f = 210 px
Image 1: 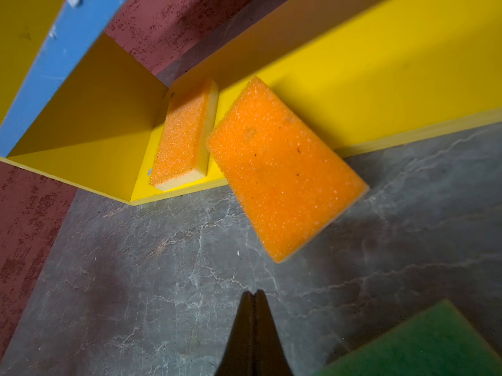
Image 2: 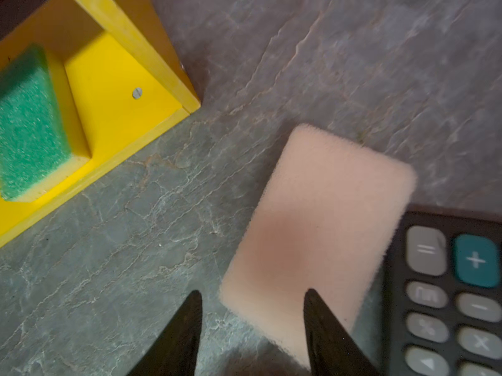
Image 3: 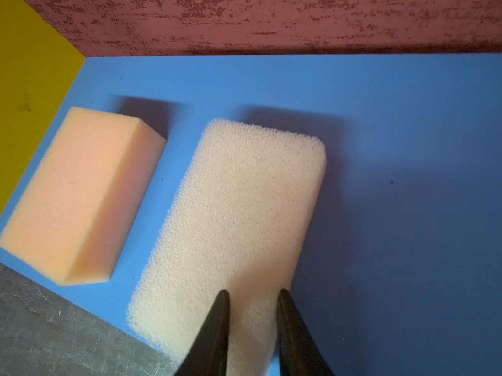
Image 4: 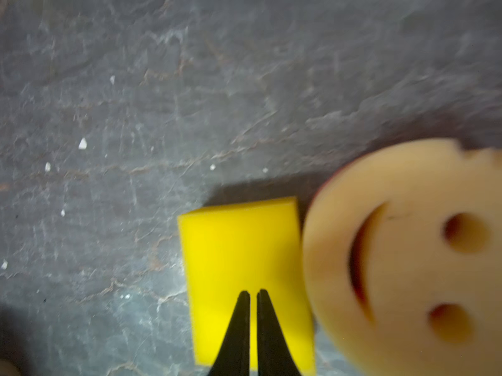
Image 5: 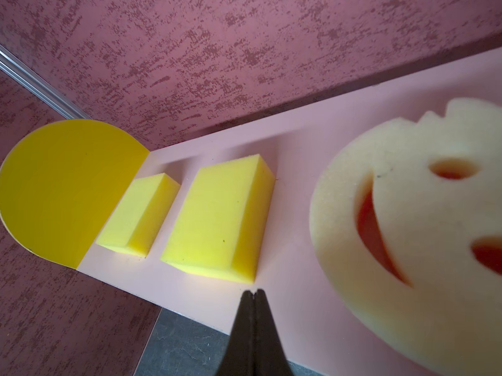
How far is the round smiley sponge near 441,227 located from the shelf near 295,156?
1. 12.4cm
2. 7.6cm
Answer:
1
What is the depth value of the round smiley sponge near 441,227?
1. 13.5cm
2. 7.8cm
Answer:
2
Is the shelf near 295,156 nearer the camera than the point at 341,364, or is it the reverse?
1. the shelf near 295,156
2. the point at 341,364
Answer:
2
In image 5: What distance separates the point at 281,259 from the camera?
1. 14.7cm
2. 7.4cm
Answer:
1
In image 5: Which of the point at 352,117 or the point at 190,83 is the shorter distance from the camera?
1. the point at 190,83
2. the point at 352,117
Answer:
2
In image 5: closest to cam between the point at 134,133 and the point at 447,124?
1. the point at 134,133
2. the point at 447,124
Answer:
2
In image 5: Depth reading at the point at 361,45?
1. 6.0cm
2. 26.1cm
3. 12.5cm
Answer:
2
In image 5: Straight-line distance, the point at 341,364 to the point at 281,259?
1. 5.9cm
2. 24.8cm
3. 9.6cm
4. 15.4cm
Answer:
1
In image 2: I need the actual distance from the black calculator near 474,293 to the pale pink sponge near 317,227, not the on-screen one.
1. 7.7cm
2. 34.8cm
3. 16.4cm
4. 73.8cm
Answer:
1
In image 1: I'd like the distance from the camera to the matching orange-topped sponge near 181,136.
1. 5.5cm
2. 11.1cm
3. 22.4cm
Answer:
3
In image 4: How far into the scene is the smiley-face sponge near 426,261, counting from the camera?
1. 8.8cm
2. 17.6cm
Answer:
1
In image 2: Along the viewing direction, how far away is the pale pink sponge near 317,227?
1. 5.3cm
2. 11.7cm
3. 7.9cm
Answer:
2
